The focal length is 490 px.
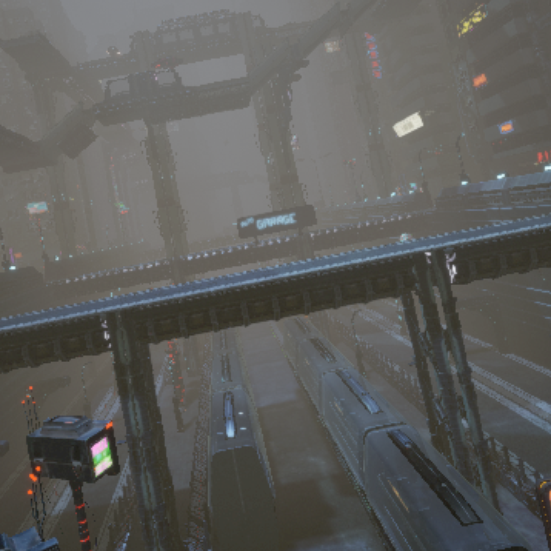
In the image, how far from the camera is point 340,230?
51.8 meters

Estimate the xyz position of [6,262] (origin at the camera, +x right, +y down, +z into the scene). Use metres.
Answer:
(-25.67, -1.31, 44.75)

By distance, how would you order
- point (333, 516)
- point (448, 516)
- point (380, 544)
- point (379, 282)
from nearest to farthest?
1. point (448, 516)
2. point (379, 282)
3. point (380, 544)
4. point (333, 516)

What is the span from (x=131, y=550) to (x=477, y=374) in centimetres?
2743

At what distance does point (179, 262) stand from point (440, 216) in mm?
26312

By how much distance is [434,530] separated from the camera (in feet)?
58.6

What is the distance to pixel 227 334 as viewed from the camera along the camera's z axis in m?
47.9

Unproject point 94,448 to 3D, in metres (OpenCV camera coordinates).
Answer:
(-5.36, 4.91, 14.94)

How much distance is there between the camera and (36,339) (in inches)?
799

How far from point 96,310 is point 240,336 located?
51.3 meters

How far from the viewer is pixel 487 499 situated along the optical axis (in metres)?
23.9

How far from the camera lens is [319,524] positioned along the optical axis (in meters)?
28.0

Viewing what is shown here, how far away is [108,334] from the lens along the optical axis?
70.0 feet

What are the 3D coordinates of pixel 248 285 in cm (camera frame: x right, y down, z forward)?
(-117, 25, 2013)

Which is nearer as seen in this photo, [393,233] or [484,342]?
[484,342]

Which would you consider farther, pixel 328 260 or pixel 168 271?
pixel 168 271

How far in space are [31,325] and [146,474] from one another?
7.95 metres

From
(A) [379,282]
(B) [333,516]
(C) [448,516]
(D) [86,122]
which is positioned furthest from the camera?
(D) [86,122]

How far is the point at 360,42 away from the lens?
70.4 m

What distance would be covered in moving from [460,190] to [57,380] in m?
38.5

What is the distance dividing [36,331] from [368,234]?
38225mm

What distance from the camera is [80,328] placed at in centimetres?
2034
